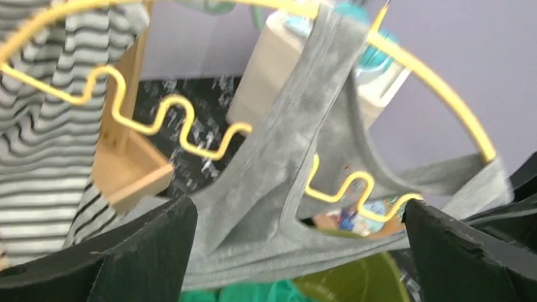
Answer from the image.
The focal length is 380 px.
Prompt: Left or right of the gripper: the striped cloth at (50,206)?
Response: Left

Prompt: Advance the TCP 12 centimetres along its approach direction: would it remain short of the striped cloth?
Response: Yes

